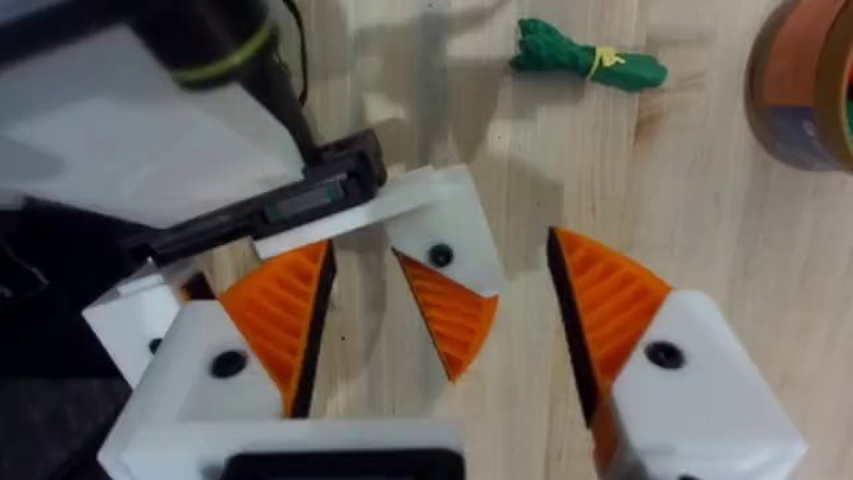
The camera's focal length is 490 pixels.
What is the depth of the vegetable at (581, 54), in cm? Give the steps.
True size ≈ 10.1 cm
Opposite edges: (518, 42), (667, 71)
Apparent size = √((667 - 518)² + (71 - 42)²) = 152 px
Distance = focal length × true size / apparent size = 490 × 10.1 / 152 = 32.6 cm
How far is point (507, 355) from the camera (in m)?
0.414
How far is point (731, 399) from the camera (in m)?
0.110
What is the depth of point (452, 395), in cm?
42.5
